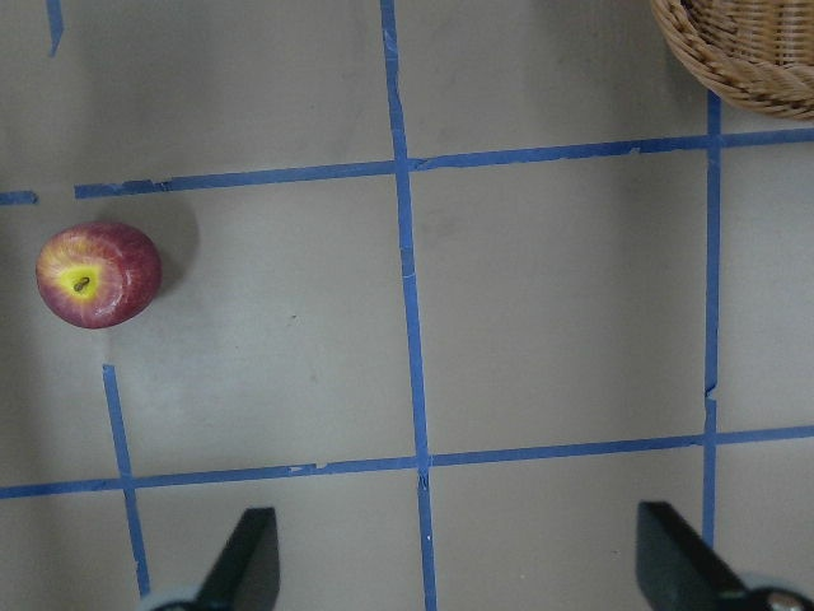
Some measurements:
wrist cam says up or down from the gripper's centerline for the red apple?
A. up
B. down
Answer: A.
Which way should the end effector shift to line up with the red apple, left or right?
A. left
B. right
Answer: A.
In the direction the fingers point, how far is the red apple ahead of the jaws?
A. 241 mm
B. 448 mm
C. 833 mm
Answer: A.
